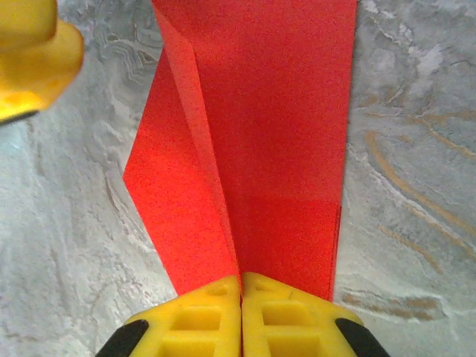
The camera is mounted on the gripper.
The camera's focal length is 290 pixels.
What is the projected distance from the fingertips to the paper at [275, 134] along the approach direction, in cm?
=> 3.1 centimetres
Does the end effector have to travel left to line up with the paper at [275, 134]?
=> no
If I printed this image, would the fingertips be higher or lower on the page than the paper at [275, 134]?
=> lower
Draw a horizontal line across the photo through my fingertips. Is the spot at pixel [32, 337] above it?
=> no
